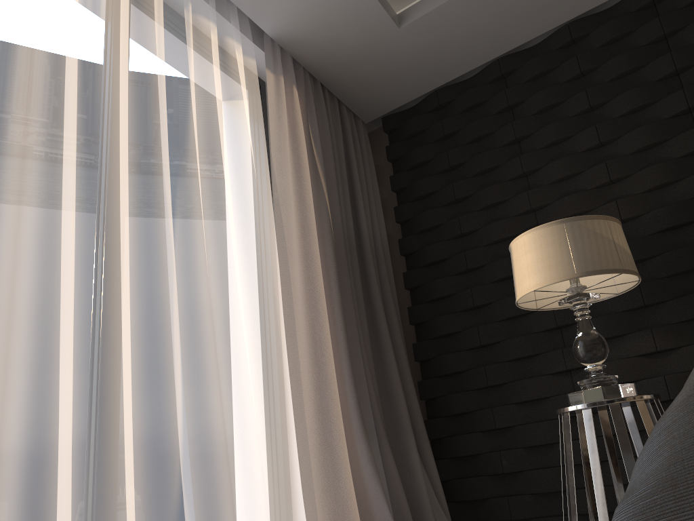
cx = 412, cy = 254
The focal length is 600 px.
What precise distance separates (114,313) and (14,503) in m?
0.50

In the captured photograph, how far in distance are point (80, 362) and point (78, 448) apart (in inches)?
8.7

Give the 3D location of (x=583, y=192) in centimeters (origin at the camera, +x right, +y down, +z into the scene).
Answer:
(81, -29, 282)

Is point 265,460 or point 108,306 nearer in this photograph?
point 108,306

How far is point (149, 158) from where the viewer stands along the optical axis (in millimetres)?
1957

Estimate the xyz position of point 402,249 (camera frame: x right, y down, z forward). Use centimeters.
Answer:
(-6, -3, 334)

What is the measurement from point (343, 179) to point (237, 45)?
88 centimetres

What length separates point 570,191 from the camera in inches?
114

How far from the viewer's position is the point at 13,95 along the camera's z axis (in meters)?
1.55

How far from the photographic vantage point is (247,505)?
6.53 ft

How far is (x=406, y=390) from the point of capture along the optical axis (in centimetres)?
302

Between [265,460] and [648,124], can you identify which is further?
[648,124]

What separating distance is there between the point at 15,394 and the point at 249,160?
4.29 ft

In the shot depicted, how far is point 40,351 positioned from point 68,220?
0.35 m

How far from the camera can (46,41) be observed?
1715mm

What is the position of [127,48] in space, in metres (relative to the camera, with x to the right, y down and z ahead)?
(-0.93, -0.67, 1.95)

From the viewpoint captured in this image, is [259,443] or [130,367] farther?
[259,443]

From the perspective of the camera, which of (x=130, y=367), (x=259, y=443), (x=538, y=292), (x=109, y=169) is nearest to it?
(x=130, y=367)

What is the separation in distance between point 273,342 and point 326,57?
154cm

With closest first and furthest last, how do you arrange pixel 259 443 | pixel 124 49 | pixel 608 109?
1. pixel 124 49
2. pixel 259 443
3. pixel 608 109

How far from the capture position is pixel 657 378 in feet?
8.09

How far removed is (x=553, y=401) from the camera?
2.70m

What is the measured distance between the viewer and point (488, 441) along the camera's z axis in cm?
285
